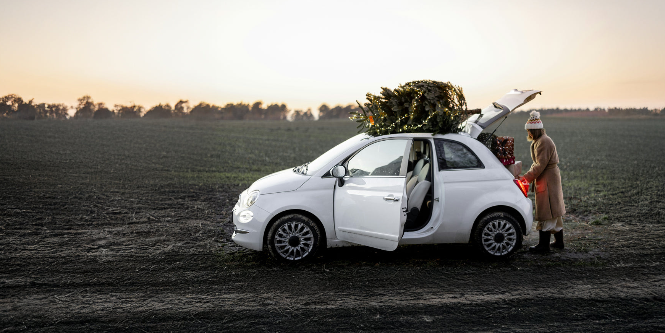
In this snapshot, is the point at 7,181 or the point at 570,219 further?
the point at 7,181

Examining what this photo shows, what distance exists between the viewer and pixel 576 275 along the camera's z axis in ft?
17.9

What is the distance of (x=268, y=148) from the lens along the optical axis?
3425 cm

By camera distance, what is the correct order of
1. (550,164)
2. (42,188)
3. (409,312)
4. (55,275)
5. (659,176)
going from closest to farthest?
(409,312) → (55,275) → (550,164) → (42,188) → (659,176)

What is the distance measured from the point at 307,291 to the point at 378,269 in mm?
1162

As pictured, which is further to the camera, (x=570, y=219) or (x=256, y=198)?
(x=570, y=219)

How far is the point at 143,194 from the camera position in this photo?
12.0 metres

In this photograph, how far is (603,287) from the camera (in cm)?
505

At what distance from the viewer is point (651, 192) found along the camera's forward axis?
12526 mm

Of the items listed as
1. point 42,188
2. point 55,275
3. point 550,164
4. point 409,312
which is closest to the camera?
point 409,312

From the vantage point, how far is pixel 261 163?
911 inches

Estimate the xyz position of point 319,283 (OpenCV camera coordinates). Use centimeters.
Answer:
(-16, 140, 517)

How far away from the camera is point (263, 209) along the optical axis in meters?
5.68

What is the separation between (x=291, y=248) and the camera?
18.9ft

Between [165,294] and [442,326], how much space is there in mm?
3011

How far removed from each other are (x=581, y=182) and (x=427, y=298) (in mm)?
13290

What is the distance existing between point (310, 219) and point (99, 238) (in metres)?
3.98

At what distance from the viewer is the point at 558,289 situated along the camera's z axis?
500 cm

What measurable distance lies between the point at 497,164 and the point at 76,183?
12927 millimetres

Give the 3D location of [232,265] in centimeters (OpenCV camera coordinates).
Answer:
(-135, 134, 582)

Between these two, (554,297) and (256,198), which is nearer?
(554,297)

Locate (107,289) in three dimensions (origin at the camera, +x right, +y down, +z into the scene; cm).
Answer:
(-259, 142, 498)

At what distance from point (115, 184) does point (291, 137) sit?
3527 cm
